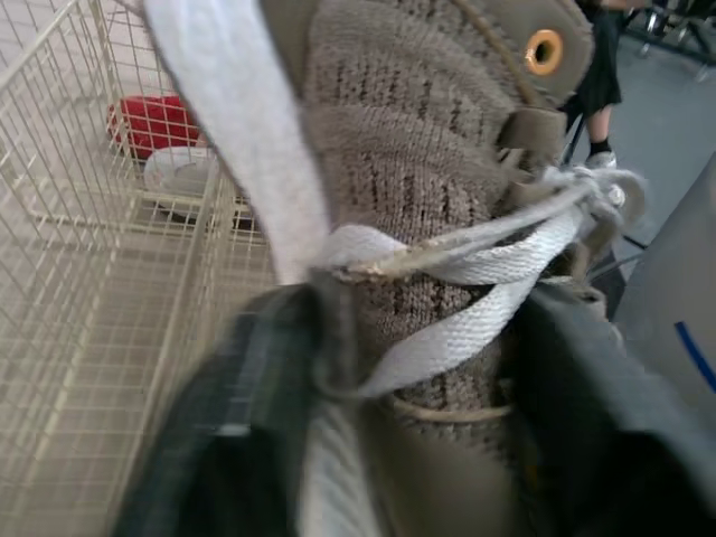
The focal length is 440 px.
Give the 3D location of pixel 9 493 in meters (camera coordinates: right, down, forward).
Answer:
(-0.184, 0.119, 0.226)

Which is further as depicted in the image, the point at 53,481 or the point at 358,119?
the point at 53,481

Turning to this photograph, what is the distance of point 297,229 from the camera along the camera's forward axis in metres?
0.097

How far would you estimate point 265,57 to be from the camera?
93 mm

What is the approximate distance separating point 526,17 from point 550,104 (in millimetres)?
18

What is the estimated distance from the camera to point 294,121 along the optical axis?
9.5 cm

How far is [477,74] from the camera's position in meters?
0.084

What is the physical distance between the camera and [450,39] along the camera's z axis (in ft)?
0.275

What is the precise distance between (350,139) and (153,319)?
10.74 inches

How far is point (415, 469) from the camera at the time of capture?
7.7cm

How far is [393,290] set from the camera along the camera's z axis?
0.245ft

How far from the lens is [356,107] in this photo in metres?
0.085

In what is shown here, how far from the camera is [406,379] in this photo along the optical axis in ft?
0.241

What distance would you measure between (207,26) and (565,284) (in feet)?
0.293

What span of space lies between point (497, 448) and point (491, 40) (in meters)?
0.077

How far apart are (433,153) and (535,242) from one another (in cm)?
2.4

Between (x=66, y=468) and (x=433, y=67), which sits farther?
(x=66, y=468)

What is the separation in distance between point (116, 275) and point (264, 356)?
0.302 meters

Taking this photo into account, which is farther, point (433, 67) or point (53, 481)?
point (53, 481)

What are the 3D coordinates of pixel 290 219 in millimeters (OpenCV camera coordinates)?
(-16, -10, 97)

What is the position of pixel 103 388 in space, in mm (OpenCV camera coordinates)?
(-160, 77, 269)
